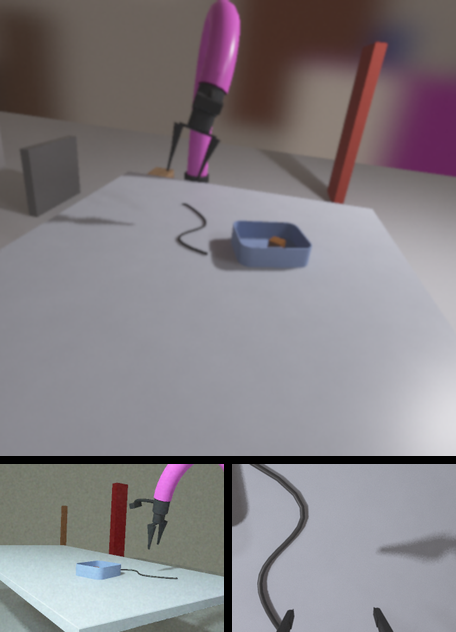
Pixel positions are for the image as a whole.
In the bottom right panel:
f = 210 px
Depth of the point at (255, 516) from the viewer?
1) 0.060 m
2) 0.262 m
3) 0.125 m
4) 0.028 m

2

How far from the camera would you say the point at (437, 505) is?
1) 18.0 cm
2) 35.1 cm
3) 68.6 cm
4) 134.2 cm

2

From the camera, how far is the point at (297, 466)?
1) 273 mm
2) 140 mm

1

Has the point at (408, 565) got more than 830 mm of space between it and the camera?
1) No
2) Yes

1

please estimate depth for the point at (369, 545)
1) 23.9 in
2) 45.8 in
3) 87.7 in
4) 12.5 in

4

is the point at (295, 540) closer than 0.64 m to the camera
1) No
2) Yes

2

